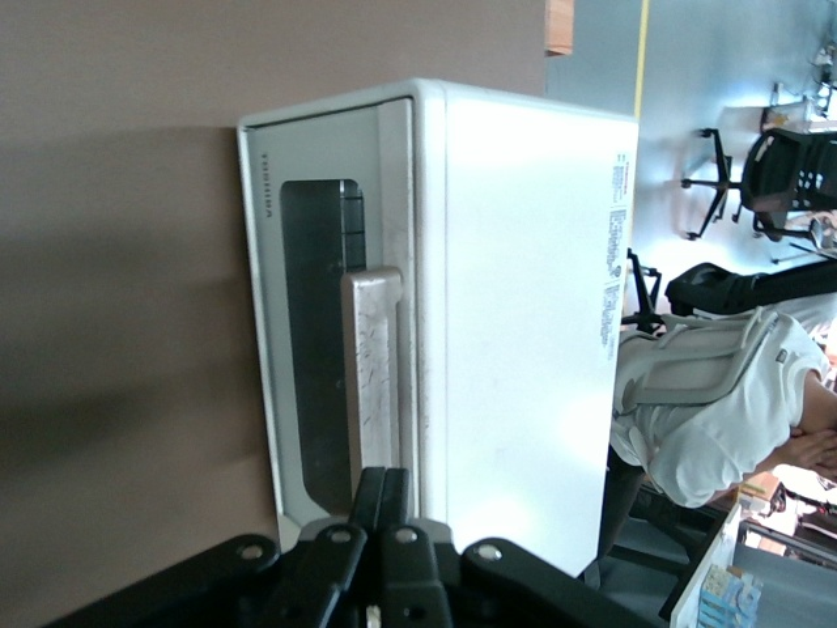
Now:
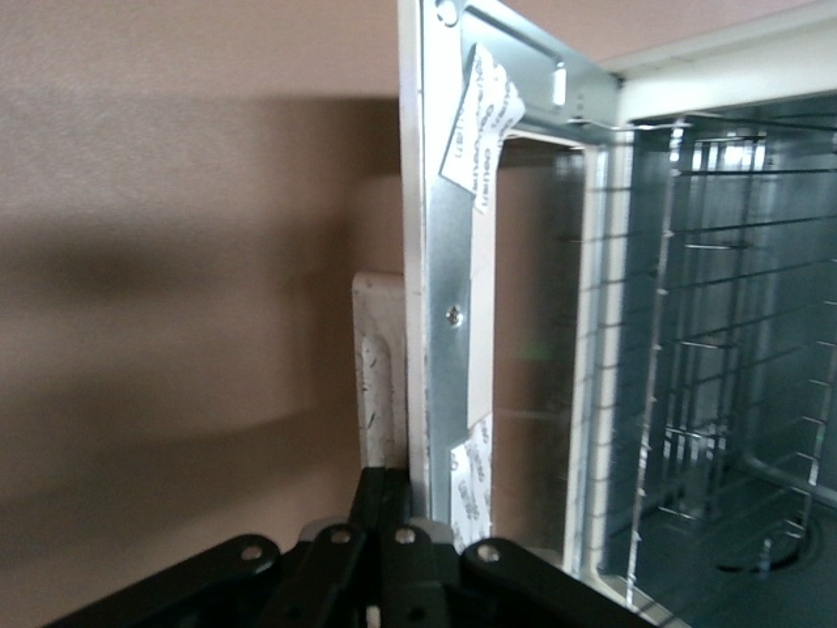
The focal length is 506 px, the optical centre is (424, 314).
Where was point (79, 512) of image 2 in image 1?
out of view
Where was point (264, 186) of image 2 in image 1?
out of view
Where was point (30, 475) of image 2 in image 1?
out of view
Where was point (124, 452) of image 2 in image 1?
out of view
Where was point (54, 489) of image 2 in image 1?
out of view
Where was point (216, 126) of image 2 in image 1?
out of view
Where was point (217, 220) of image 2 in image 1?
out of view
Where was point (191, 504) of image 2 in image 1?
out of view
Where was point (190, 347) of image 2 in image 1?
out of view
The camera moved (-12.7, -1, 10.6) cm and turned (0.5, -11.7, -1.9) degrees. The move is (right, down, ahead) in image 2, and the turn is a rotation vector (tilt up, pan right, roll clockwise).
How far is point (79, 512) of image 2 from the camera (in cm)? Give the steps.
In image 1: out of view, so can't triangulate
Estimated depth ≈ 18.6 cm
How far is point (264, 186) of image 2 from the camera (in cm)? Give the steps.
In image 1: out of view, so can't triangulate
Estimated depth ≈ 20.1 cm
